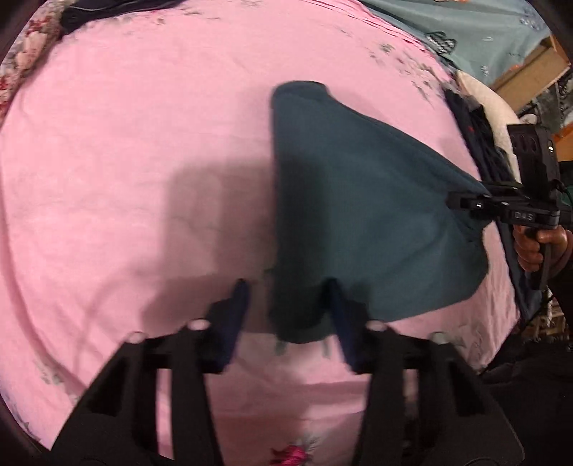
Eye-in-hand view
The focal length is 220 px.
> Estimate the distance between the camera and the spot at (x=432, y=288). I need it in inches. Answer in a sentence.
Measured from the camera, the spot at (x=432, y=288) is 6.6 inches away.
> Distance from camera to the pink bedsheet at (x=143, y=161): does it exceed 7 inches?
no
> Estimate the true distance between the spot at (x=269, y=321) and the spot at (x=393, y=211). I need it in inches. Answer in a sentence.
The spot at (x=269, y=321) and the spot at (x=393, y=211) are 5.0 inches apart.
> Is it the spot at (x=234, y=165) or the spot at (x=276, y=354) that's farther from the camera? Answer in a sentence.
Of the spot at (x=234, y=165) and the spot at (x=276, y=354), the one farther from the camera is the spot at (x=234, y=165).
